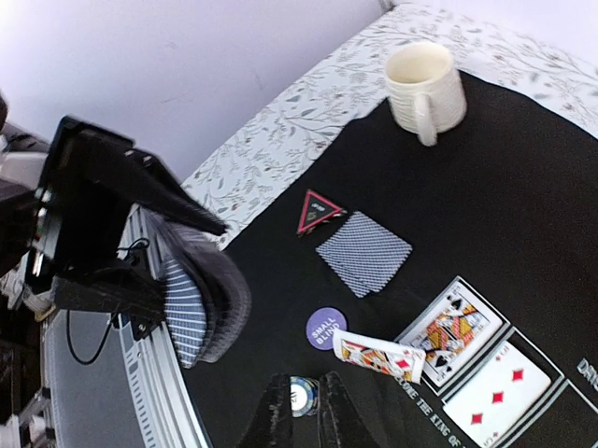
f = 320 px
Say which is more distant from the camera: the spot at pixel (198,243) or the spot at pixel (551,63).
The spot at pixel (551,63)

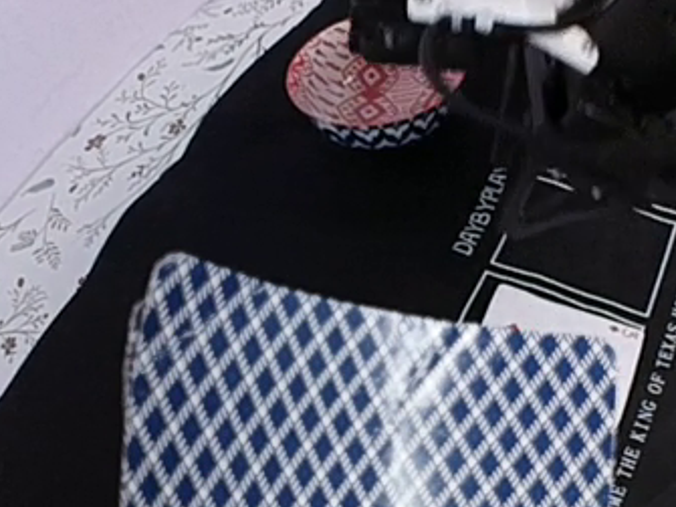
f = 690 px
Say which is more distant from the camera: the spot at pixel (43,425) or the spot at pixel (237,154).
The spot at pixel (237,154)

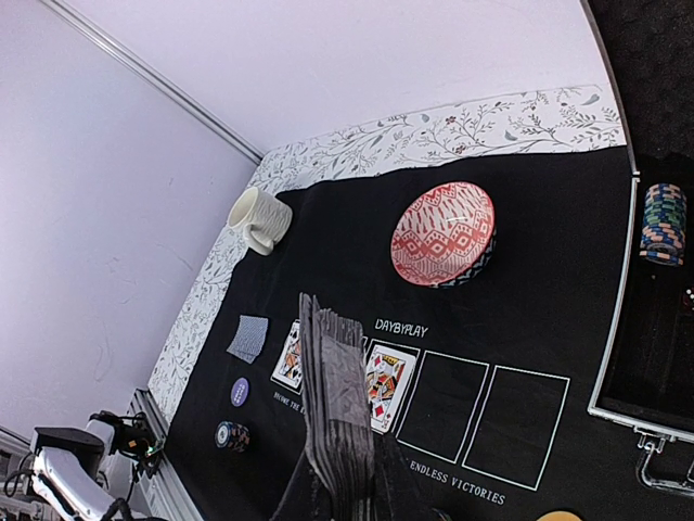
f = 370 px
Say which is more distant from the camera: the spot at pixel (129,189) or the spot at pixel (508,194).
The spot at pixel (129,189)

